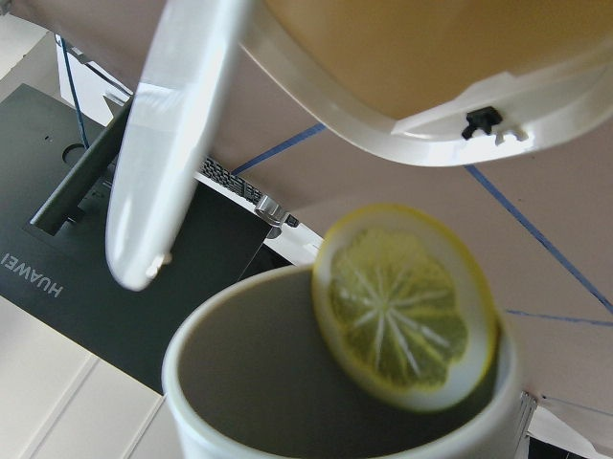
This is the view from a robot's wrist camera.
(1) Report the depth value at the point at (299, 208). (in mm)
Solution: 720
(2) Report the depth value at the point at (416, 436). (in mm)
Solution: 155
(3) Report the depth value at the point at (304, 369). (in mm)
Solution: 159
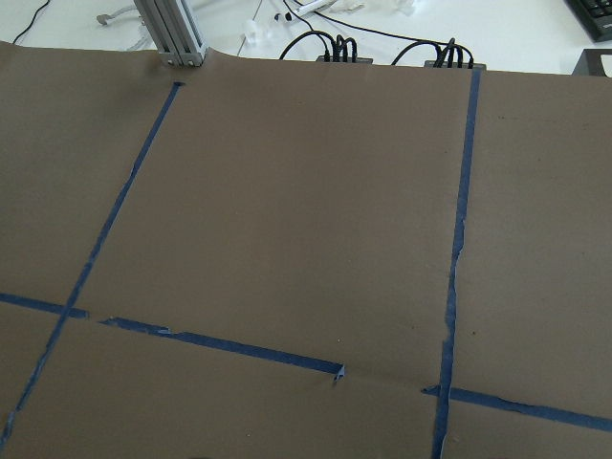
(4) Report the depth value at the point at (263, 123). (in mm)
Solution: 569
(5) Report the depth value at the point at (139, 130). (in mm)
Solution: 594
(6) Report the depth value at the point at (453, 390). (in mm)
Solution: 385
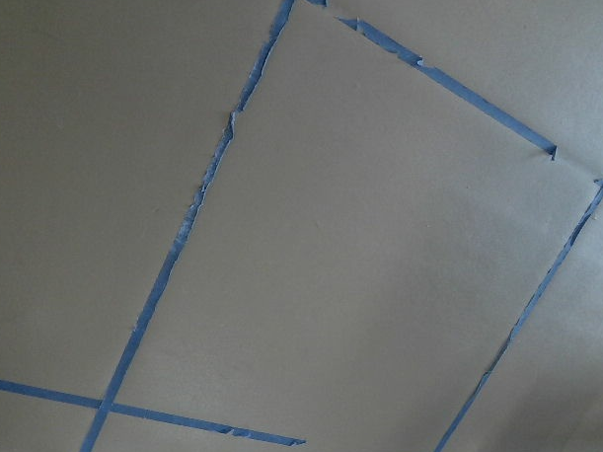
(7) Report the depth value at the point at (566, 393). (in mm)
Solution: 597
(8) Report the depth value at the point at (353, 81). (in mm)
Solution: 384
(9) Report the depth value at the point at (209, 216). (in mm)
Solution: 386
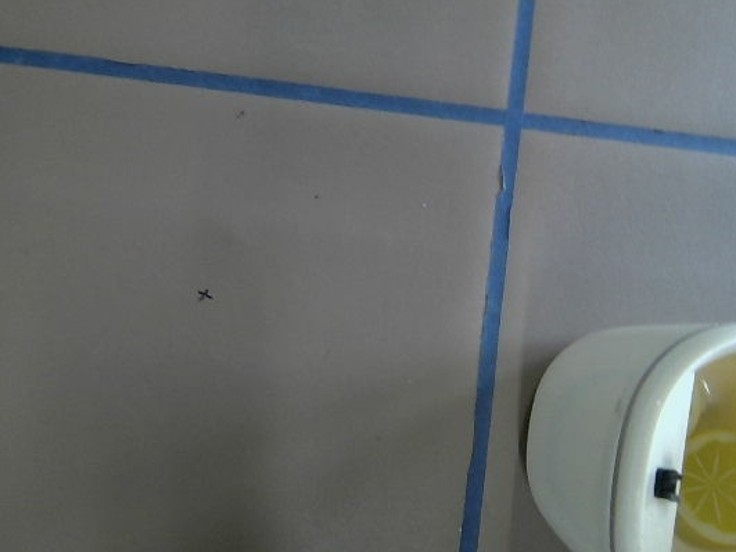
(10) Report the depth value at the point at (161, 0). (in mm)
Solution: 371
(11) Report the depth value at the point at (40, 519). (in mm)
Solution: 347
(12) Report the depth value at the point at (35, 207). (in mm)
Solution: 357
